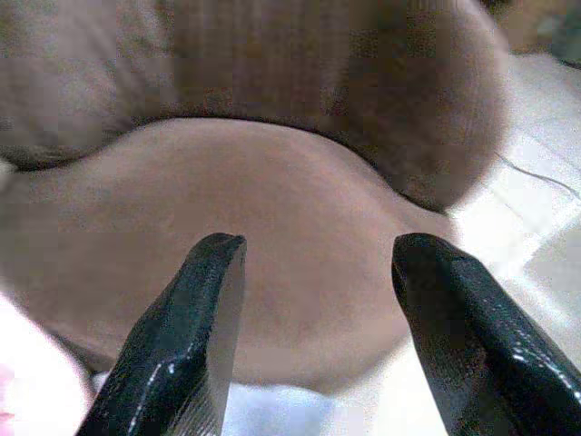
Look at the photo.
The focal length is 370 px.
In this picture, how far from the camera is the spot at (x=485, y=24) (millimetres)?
625 millimetres
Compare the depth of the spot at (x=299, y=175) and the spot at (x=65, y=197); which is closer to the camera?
the spot at (x=65, y=197)
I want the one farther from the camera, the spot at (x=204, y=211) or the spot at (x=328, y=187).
the spot at (x=328, y=187)
